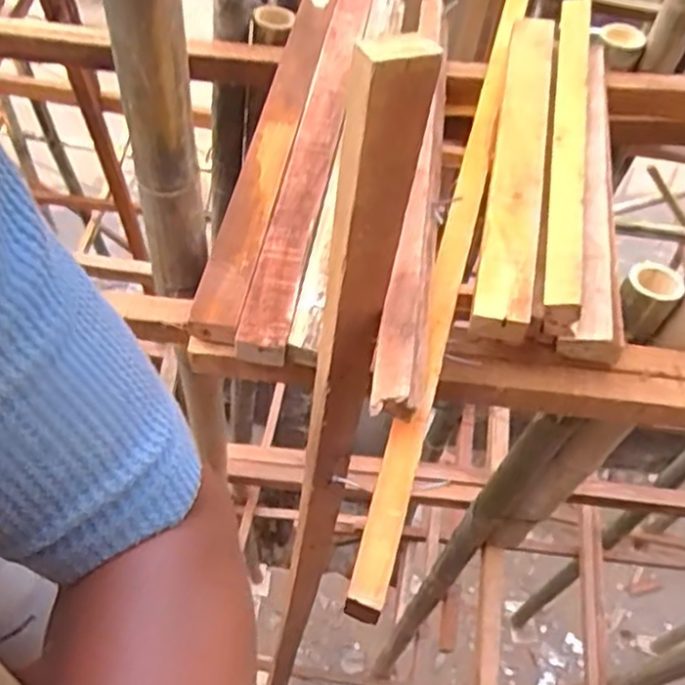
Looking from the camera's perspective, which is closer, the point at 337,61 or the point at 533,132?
the point at 533,132

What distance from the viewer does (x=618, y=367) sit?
2.914 ft

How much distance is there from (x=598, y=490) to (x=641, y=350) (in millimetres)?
783

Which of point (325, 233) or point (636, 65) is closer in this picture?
point (325, 233)

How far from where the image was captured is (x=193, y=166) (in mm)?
819

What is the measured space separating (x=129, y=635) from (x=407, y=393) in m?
0.418

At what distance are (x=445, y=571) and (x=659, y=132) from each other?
118.1 centimetres

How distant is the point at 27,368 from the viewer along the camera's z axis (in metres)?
0.231

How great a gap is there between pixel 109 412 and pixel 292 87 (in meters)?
0.929

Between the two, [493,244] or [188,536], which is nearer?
[188,536]

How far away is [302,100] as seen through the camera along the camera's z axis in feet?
3.504

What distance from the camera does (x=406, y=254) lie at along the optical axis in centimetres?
78.1

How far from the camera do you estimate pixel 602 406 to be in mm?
860

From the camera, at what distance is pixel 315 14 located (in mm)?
1208

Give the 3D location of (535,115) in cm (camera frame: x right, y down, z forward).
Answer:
(24.9, -29.2, 92.7)

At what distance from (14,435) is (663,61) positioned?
1269mm

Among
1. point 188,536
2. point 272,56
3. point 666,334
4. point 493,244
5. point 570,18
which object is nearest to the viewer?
point 188,536

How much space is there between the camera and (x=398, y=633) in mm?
2525

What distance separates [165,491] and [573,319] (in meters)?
0.609

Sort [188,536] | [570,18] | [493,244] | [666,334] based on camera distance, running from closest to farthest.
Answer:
[188,536]
[493,244]
[666,334]
[570,18]

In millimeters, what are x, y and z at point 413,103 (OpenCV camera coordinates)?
(53, -179, 534)

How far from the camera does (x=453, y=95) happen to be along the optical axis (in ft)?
3.945

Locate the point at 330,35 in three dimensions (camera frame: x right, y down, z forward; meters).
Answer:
(-0.019, -0.501, 1.167)
